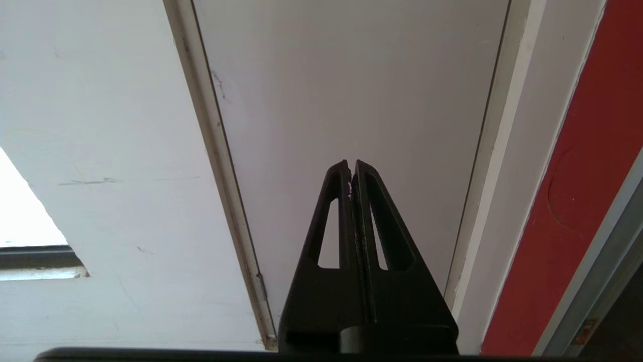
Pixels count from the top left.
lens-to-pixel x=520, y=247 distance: 0.72 m
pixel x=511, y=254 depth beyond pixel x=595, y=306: 0.18 m
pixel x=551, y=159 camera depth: 0.61 m
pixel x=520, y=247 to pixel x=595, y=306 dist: 0.17 m
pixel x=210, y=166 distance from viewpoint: 0.66 m
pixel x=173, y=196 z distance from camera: 0.71 m
